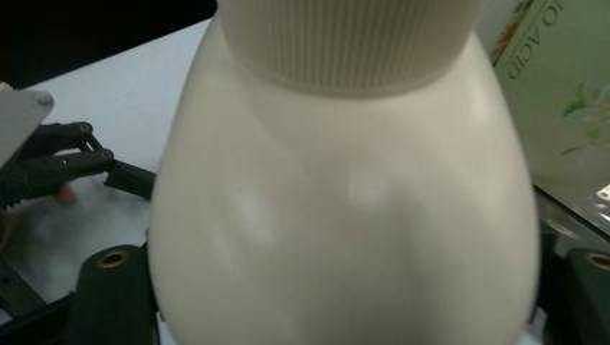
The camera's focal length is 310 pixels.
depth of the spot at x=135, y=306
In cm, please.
6.0cm.
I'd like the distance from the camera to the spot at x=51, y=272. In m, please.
0.209m.
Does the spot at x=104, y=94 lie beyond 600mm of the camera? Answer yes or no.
No.
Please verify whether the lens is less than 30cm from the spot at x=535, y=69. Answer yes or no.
Yes.
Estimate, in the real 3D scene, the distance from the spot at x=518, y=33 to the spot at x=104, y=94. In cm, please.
34.1cm.
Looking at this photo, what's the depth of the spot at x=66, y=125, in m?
0.198m.
